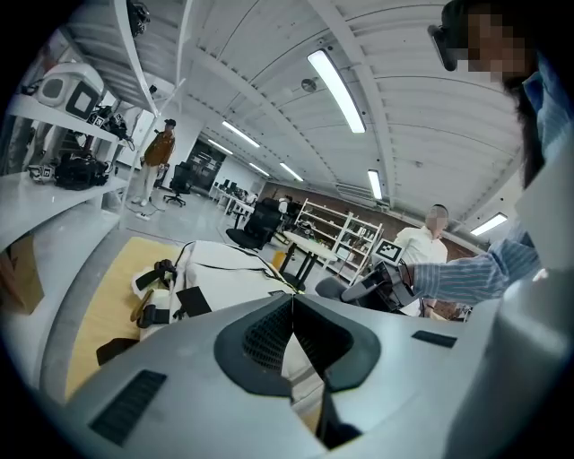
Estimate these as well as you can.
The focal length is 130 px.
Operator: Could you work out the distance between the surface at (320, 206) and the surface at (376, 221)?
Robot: ~1.95 meters
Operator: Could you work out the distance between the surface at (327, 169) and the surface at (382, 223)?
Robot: ~2.42 meters
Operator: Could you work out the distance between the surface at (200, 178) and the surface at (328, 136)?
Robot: ~4.66 meters
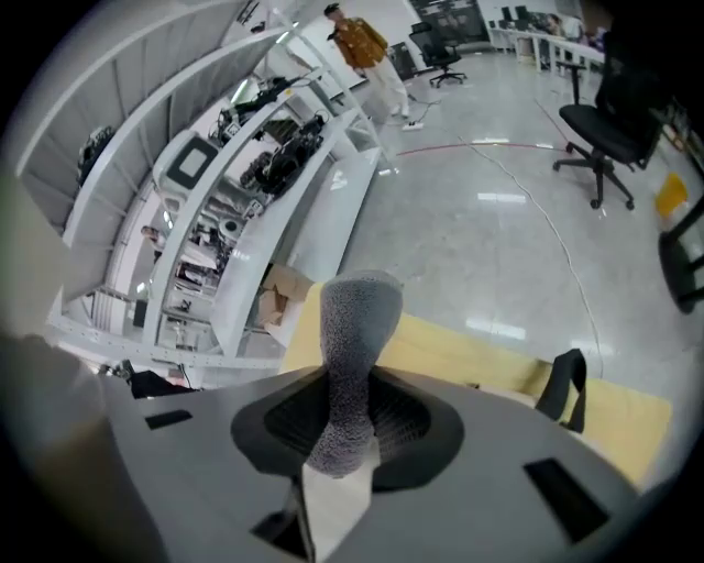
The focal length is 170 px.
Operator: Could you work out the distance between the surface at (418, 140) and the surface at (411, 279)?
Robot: ~1.52 meters
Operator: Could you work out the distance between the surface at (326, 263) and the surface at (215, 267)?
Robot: ~2.61 meters
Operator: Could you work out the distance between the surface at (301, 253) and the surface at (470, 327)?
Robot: ~1.28 meters
